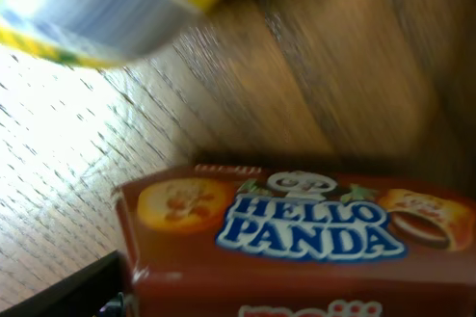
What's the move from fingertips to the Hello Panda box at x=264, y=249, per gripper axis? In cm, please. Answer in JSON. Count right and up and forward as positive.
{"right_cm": -0.2, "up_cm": 3.2, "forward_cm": -2.7}
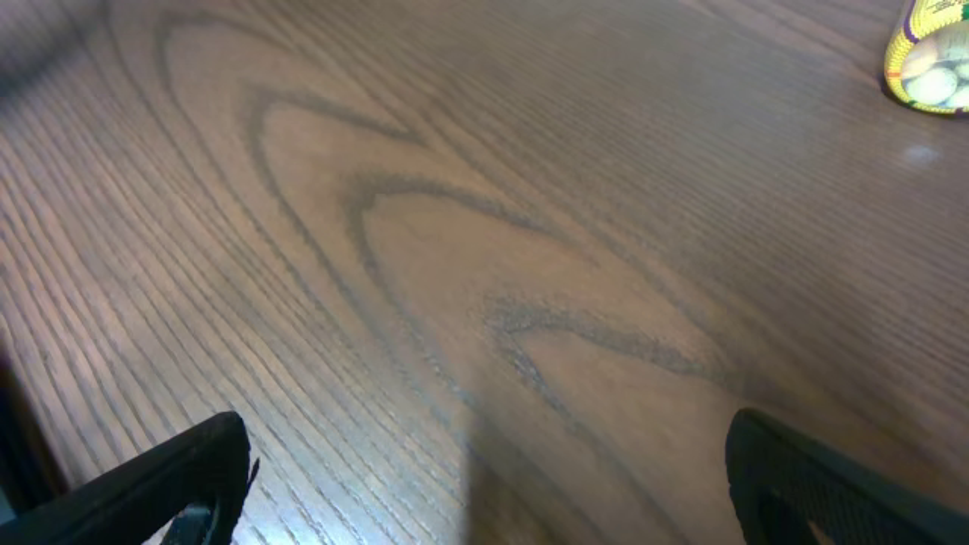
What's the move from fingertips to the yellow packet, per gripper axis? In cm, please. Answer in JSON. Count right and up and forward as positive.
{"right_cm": 20.2, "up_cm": 6.8, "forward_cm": 17.1}
